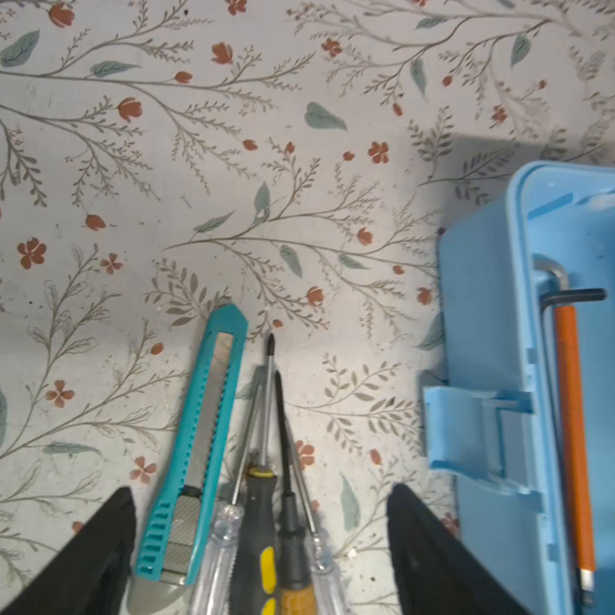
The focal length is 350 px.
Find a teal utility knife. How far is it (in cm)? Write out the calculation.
Position in the image: (179, 517)
Edge pixels: (171, 456), (220, 470)
Size in the image = sqrt((220 - 171)^2 + (470 - 456)^2) = 51 px
True size: about 2.8 cm
Depth = focal length * true size / size in the image = 350 * 2.8 / 51 = 19.2 cm
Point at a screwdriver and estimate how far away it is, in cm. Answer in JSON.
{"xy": [254, 569], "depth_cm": 18.0}
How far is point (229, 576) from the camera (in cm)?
18.1
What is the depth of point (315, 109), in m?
0.245
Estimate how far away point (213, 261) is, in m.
0.220
